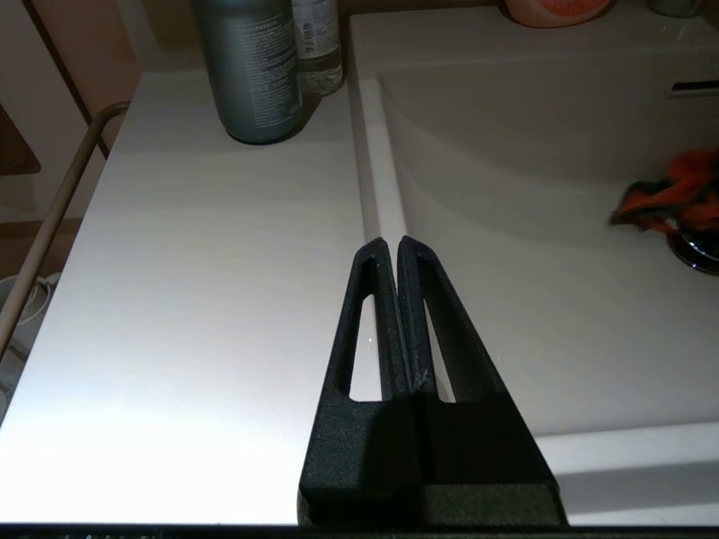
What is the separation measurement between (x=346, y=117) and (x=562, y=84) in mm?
198

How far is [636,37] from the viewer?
0.438 m

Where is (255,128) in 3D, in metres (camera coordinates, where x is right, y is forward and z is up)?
(-0.092, 0.423, 0.123)

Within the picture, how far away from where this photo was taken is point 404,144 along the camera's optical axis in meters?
0.429

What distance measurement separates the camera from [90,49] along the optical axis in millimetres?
518

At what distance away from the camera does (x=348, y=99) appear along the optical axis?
487 mm

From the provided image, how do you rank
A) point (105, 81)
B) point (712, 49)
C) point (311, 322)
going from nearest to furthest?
point (311, 322)
point (712, 49)
point (105, 81)

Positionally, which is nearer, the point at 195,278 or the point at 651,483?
the point at 651,483

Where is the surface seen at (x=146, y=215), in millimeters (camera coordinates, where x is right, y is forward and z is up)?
(-170, 383, 43)

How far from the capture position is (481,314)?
369 millimetres

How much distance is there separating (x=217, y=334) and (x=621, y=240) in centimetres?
35.1

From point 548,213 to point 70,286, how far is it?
0.403 meters

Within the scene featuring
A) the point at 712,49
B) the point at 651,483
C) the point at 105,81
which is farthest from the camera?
the point at 105,81

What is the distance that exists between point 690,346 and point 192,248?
1.227 ft

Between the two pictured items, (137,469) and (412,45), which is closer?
(137,469)

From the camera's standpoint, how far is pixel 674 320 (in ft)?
1.213

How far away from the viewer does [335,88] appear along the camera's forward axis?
493 mm

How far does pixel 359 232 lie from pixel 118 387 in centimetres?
19.6

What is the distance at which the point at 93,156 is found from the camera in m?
0.520

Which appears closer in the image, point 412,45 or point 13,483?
point 13,483

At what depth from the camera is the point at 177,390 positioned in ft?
0.947

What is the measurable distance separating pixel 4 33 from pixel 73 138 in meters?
0.140

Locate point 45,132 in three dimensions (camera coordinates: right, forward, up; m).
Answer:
(-0.386, 0.584, 0.169)
